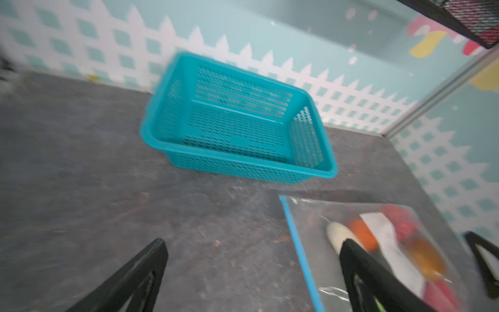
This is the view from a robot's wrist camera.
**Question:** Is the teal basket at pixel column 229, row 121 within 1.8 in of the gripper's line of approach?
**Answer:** no

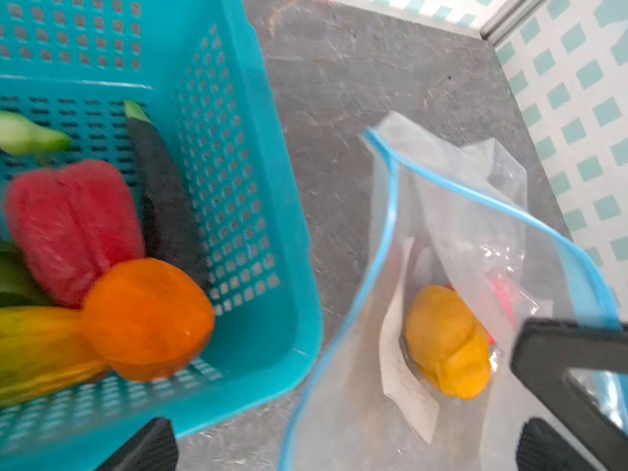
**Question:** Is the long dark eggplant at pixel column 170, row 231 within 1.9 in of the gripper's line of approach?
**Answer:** no

